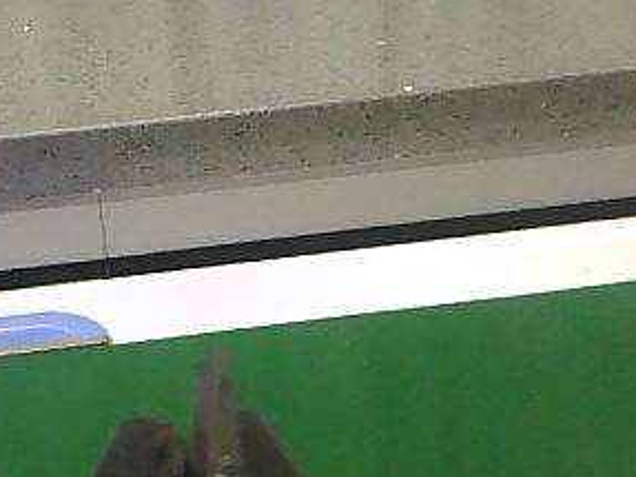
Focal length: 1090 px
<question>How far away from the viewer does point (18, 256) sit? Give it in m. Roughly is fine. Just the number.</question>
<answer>0.58</answer>
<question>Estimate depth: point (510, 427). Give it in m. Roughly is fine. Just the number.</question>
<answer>0.39</answer>
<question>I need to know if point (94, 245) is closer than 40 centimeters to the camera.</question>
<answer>No.</answer>
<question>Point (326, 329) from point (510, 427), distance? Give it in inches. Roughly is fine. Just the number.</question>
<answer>3</answer>
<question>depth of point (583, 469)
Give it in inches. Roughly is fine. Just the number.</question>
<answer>15</answer>
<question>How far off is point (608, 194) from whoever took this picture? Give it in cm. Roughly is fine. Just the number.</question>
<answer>64</answer>
